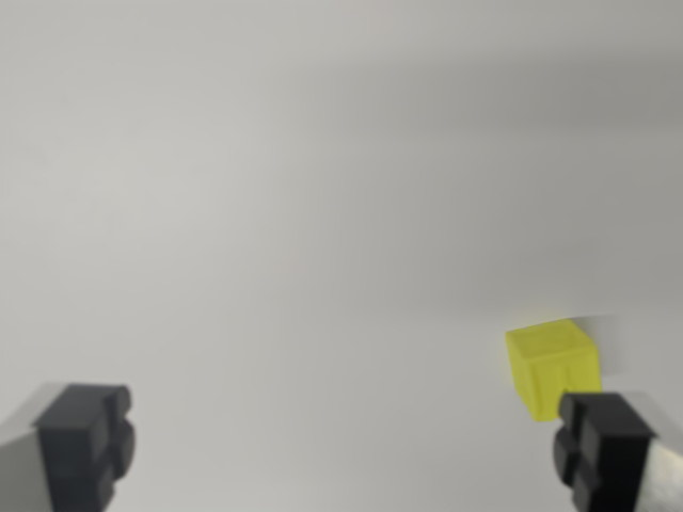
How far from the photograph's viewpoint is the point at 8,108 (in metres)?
0.406

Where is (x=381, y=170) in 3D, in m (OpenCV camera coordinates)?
(0.025, -0.068, 0.418)

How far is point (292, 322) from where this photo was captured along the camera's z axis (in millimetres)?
453

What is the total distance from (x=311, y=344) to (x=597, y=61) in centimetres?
30.9

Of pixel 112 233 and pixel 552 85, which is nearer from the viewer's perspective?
pixel 552 85

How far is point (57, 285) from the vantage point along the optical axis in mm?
443

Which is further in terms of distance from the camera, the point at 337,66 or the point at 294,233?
the point at 294,233

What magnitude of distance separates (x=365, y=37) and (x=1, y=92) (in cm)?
27.2

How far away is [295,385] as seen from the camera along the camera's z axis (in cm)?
46.8

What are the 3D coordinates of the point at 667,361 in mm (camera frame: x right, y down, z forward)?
(268, 87, 459)

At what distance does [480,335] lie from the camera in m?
0.457

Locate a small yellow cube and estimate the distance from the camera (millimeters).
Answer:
(552,366), 409 millimeters

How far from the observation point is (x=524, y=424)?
477mm

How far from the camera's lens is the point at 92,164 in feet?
1.370

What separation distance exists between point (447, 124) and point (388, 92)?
50 millimetres

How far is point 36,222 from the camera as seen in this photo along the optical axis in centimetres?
42.9

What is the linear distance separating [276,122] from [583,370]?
298 mm
